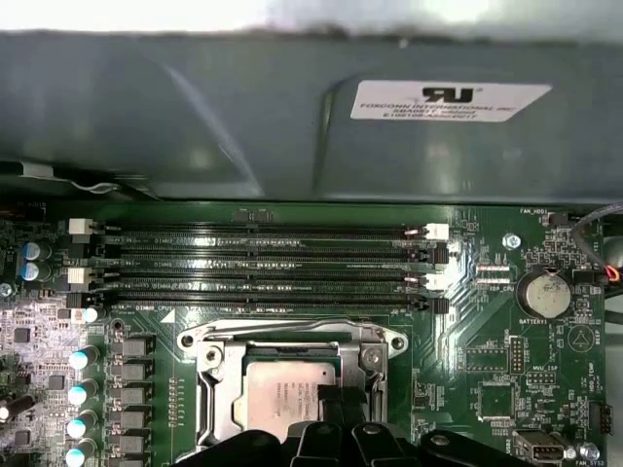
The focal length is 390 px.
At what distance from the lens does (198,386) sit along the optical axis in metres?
0.17

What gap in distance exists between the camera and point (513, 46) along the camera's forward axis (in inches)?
1.93

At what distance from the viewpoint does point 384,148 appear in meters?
0.09

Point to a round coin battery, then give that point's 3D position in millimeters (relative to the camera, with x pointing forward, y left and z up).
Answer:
(545, 293), at (169, -104, -24)

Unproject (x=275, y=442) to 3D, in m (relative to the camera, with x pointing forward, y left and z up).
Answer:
(0.099, 0.009, -0.053)

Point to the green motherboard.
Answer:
(487,361)

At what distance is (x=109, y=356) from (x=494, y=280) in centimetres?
17.8

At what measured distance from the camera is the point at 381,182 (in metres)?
0.13

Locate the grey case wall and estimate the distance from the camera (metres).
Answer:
[244, 117], 0.076 metres

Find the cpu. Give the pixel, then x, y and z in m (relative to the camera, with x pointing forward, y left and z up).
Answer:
[283,394], at (0.164, 0.012, -0.067)

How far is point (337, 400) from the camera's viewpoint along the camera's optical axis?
0.15m

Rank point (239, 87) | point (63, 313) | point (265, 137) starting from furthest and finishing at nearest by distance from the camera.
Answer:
1. point (63, 313)
2. point (265, 137)
3. point (239, 87)

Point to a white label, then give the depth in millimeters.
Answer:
(448,100), 65 millimeters

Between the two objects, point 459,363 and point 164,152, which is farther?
point 459,363

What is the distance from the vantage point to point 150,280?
0.17 metres

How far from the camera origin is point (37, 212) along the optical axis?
0.571 ft

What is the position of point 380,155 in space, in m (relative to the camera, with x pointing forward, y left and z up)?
(0.099, -0.018, 0.022)

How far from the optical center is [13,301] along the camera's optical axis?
0.565ft

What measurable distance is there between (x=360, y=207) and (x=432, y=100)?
0.356 feet

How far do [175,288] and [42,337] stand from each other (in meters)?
0.06

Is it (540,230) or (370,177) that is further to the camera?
(540,230)

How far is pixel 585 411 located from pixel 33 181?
254 millimetres
